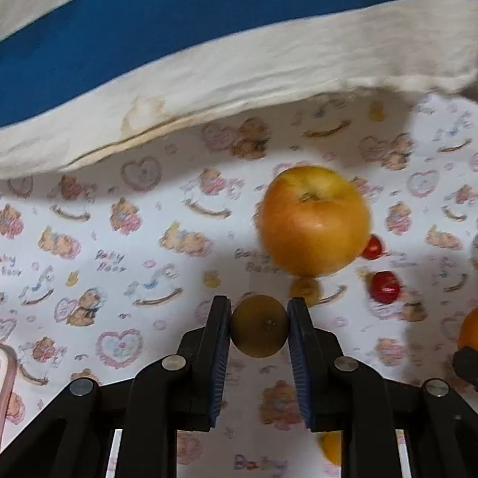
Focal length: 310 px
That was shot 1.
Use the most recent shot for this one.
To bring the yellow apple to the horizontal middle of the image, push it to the left.
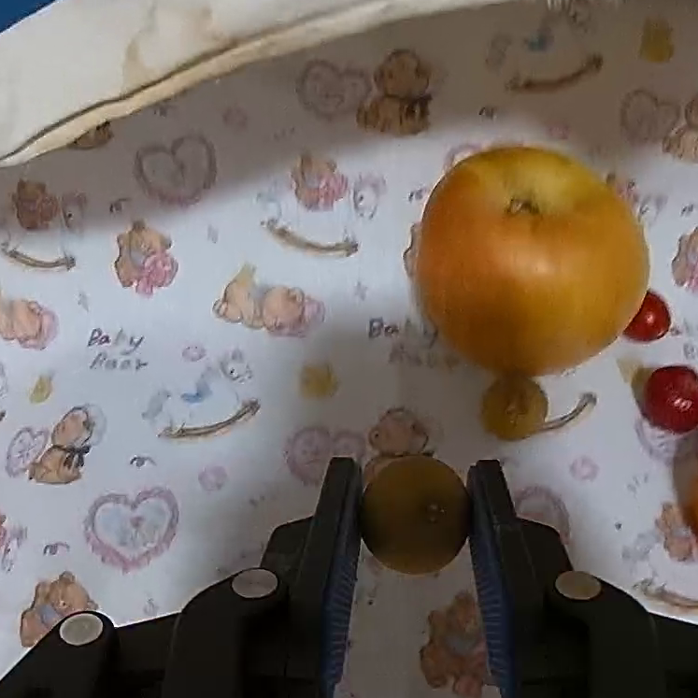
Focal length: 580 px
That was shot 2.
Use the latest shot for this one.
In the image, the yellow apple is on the right.
